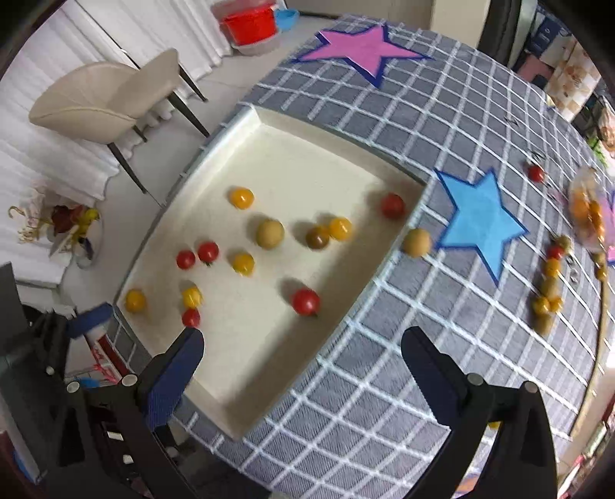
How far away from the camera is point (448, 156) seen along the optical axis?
0.206 meters

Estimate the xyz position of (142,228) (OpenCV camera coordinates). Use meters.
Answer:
(-0.785, -0.162, 0.964)

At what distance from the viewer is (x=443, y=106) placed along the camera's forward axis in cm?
21.7

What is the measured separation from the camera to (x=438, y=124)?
214mm

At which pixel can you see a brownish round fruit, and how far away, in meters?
[270, 233], 0.198 meters

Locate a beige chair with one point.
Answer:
(104,100)

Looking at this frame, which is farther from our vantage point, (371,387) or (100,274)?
(100,274)

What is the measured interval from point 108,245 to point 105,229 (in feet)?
0.396

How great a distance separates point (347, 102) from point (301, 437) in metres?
0.376

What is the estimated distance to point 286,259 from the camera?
215 millimetres

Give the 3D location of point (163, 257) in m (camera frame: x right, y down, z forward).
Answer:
(-0.161, -0.005, 0.242)

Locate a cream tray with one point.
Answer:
(246, 422)

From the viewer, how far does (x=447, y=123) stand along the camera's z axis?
21.2cm

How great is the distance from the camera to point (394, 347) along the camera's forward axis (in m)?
0.188

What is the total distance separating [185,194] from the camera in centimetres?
23.0

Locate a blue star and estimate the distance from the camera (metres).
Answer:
(481, 223), 0.189 metres

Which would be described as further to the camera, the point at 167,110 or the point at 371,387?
the point at 167,110

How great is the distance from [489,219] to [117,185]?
165.8 cm

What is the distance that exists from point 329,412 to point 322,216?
185mm

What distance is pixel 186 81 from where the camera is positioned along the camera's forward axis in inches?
33.70

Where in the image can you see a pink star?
(365, 48)
